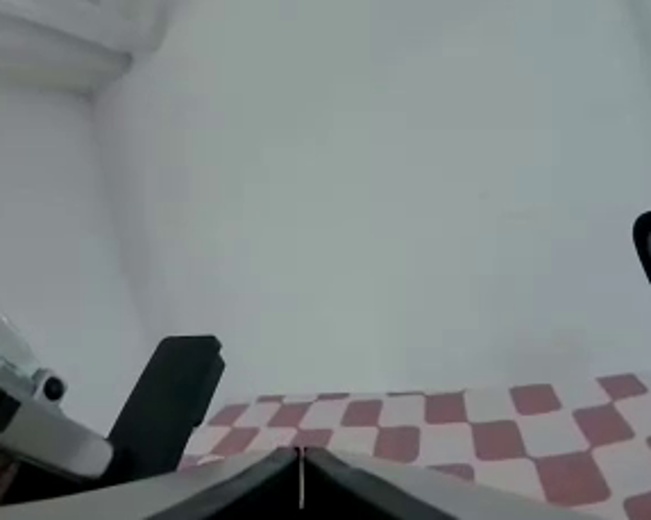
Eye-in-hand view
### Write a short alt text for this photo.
Wrist camera view of a bare pale wall

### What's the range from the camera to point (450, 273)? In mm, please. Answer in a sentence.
It's 1034 mm away.

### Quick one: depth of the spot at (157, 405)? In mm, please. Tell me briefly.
About 157 mm.

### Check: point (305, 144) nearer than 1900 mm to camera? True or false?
true

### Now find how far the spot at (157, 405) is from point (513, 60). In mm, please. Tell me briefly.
Close to 1164 mm.

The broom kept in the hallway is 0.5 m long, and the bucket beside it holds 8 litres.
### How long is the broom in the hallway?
The broom in the hallway is 0.5 m long.

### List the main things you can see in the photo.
Pale walls, checkered surface, dark gripper fingers, black flat part, grey and white device, black object at right edge

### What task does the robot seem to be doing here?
No clear task can be made out, as the gripper is closed and isn't visibly holding anything.

